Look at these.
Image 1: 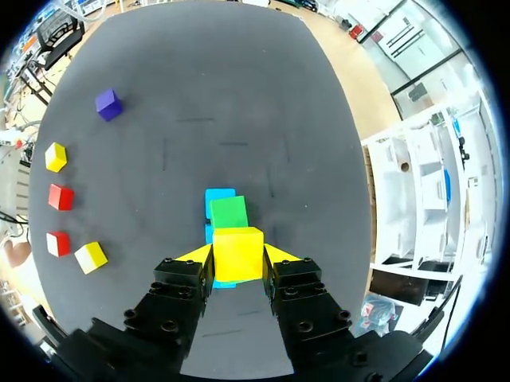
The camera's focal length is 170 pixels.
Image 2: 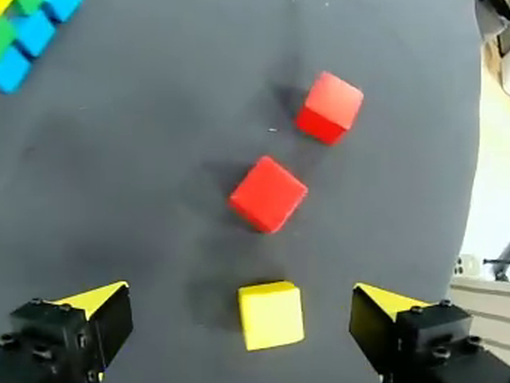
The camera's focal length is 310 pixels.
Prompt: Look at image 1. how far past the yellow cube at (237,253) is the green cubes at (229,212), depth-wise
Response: 4.2 centimetres

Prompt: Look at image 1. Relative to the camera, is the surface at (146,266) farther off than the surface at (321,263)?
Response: no

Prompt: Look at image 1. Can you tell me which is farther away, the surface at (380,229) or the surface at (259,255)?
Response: the surface at (380,229)

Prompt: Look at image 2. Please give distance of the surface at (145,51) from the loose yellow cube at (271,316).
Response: 19.7 centimetres

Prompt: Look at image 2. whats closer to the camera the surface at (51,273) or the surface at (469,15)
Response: the surface at (51,273)

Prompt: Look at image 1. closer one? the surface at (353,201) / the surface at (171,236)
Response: the surface at (171,236)

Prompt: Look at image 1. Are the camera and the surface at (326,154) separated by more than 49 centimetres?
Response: no

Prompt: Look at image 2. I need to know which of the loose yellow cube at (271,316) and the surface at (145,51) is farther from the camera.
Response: the surface at (145,51)

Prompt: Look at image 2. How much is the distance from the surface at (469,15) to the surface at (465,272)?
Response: 39.0 centimetres

